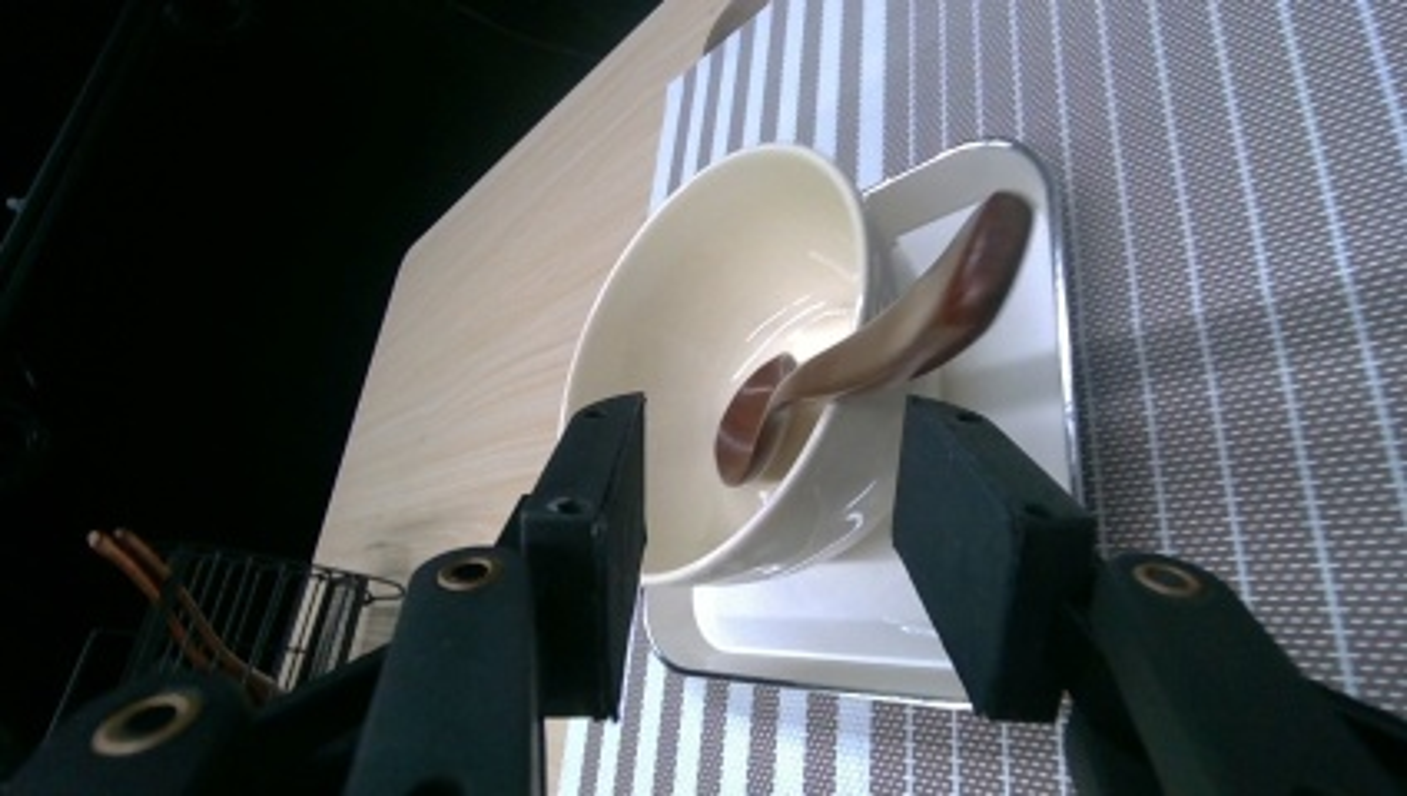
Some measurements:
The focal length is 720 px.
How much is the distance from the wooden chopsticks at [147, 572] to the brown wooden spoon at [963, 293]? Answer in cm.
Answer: The actual distance between the wooden chopsticks at [147, 572] and the brown wooden spoon at [963, 293] is close to 44.8 cm.
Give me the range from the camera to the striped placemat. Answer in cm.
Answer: The range from the camera to the striped placemat is 16.6 cm.
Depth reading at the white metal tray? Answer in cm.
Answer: The camera sees the white metal tray at a depth of 20.4 cm.
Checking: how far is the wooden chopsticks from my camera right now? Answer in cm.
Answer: The camera sees the wooden chopsticks at a depth of 38.5 cm.
